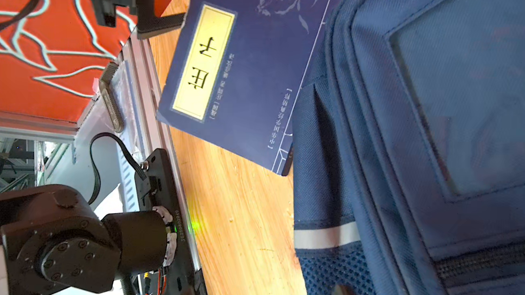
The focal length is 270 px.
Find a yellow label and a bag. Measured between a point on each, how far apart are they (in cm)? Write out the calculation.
Yellow label: pixel (214, 25), depth ~ 23.7 cm
Bag: pixel (480, 125), depth ~ 11.8 cm
Difference in the image plane ~ 16.3 cm
Depth difference = 23.7 - 11.8 = 11.9 cm
Straight-line distance = sqrt(difference in the image plane**2 + depth difference**2) = sqrt(16.3**2 + 11.9**2) = 20.2 cm
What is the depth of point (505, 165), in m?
0.113
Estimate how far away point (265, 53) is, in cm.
22.7
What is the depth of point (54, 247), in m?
0.207
